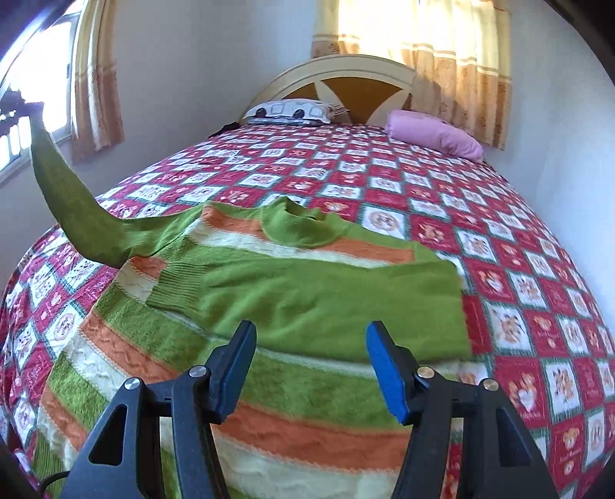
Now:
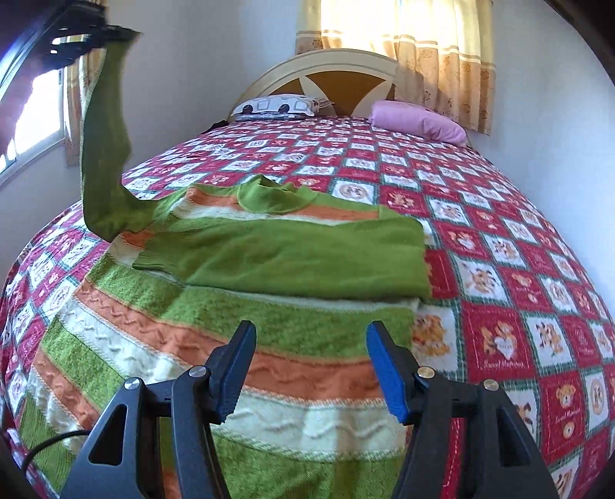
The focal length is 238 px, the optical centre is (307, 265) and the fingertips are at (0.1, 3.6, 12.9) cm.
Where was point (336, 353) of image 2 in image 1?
[386, 424]
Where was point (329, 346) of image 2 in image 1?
[379, 417]
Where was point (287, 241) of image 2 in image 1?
[322, 287]
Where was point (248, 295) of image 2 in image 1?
[287, 356]
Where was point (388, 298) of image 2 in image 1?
[432, 361]
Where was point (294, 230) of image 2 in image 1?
[329, 273]
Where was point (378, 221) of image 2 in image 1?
[416, 265]
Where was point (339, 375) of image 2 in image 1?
[391, 447]
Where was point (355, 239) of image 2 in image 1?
[395, 287]
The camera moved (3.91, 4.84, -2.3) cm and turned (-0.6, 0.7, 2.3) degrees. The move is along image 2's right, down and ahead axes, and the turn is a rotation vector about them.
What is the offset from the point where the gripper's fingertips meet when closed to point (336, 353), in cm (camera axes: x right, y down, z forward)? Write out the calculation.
Same point in image 1: (386, 424)
Lens distortion: too large to triangulate
Depth ≈ 16.3 cm
Right of the camera ≈ 2.1 cm
Down from the camera ≈ 6.4 cm
Offset = (right, down, depth) - fingertips = (2.1, 6.4, 16.3) - (0.1, 3.6, 12.9) = (2.0, 2.8, 3.4) cm
If I closed now, would that point be between the fingertips? no
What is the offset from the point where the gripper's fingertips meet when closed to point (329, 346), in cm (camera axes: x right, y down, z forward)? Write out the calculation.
Same point in image 1: (379, 417)
Lens distortion: too large to triangulate
Depth ≈ 16.9 cm
Right of the camera ≈ 1.6 cm
Down from the camera ≈ 6.0 cm
Offset = (right, down, depth) - fingertips = (1.6, 6.0, 16.9) - (0.1, 3.6, 12.9) = (1.5, 2.4, 4.0) cm
If I closed now, would that point be between the fingertips? no
